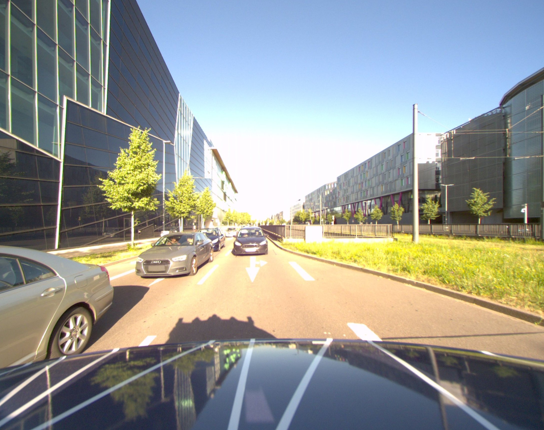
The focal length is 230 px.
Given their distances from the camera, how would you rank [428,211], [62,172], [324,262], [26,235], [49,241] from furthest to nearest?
[428,211], [62,172], [49,241], [26,235], [324,262]

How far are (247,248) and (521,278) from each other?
893cm

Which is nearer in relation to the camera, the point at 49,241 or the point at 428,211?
the point at 49,241

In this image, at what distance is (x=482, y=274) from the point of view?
21.8ft

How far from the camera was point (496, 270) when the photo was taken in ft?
25.5

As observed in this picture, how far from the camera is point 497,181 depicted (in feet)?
163

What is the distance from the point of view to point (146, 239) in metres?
23.4

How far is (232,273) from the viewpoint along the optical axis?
7.94m

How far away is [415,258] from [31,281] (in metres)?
11.1

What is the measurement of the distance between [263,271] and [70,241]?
1370cm

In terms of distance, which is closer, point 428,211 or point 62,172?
point 62,172

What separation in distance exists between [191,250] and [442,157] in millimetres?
69333

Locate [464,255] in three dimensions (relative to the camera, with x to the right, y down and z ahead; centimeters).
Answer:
(795, 171, 1015)

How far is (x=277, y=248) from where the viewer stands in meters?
15.4

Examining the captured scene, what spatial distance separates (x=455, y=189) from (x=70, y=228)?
68919mm

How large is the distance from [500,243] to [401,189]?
62.9 m

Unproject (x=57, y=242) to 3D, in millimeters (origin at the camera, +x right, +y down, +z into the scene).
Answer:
(-12862, 1650, 12415)

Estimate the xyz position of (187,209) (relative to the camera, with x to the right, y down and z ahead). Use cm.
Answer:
(-861, -52, 2220)

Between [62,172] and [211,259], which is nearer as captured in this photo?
[211,259]

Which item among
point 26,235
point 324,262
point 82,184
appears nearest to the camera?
point 324,262

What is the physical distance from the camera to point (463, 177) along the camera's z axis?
177ft

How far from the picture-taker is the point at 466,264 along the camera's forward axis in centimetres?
876

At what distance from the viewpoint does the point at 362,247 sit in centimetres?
1353
